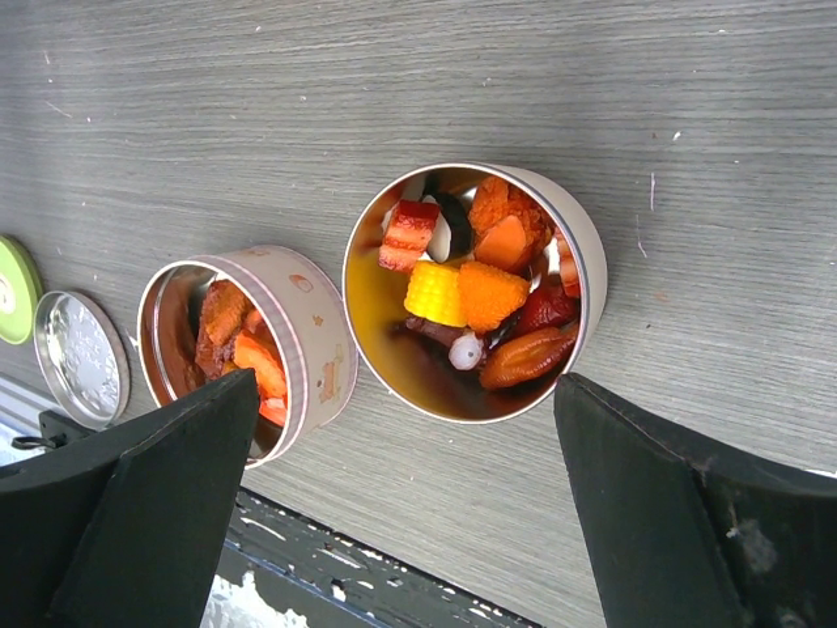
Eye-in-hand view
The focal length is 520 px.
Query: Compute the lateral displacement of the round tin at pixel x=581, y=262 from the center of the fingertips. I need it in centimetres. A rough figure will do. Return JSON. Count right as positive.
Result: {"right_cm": 7}
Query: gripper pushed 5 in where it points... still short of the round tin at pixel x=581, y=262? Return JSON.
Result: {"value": false}
